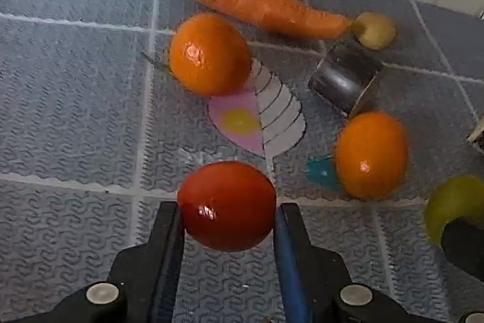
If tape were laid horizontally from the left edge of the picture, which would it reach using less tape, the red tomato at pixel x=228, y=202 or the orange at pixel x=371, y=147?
the red tomato
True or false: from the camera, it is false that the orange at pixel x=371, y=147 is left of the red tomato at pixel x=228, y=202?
true
